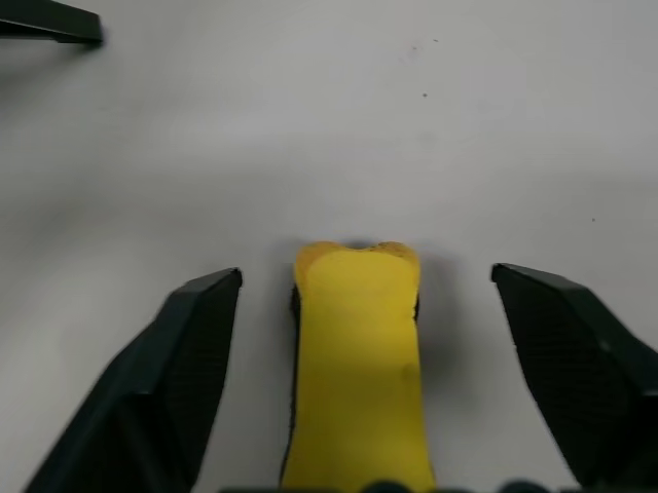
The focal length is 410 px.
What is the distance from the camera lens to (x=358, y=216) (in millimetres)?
137

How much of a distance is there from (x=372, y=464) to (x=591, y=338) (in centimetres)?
5.1

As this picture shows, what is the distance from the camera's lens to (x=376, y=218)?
0.137m

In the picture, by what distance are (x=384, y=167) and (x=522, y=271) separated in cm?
6.8

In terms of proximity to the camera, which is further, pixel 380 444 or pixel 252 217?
pixel 252 217

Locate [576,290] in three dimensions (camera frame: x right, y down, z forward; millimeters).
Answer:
(48, 8, 76)

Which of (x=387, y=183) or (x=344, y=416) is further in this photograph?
(x=387, y=183)

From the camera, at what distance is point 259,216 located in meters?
0.137

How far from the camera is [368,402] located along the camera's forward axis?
95mm

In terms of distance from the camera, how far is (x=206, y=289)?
0.081 metres

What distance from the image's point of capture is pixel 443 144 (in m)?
0.149

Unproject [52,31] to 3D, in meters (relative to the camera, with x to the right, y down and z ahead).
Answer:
(-0.104, -0.083, 0.154)

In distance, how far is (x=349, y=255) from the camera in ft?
0.369

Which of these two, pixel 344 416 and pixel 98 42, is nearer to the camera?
pixel 344 416

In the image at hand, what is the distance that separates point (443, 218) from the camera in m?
0.135

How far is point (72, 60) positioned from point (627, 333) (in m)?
0.214

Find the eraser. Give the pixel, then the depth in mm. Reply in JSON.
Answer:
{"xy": [357, 350], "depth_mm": 101}

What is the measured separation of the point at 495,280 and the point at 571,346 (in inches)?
1.21
